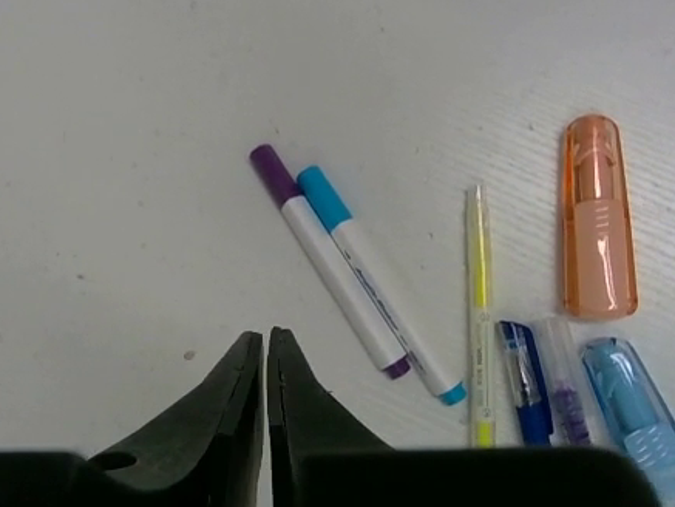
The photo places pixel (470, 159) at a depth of 27.7 cm.
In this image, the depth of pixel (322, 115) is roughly 28.9 cm.
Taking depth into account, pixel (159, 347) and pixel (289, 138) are 11.8 cm apart.
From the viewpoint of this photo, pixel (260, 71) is 29.5 cm away.
